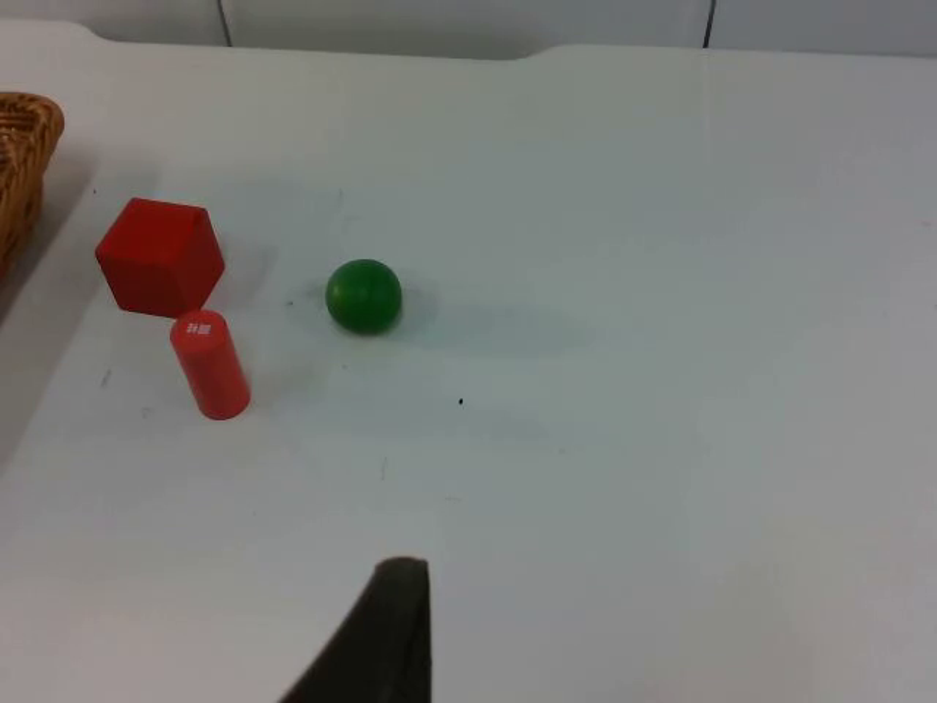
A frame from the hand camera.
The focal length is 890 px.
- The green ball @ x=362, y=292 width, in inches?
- 1.7in
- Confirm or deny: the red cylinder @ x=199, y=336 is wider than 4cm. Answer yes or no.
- No
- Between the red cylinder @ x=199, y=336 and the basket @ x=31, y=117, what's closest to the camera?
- The red cylinder
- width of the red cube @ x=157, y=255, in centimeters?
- 7.6cm
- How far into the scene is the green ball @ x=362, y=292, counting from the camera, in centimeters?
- 50.3cm
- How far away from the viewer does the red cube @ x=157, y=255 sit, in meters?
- 0.505m
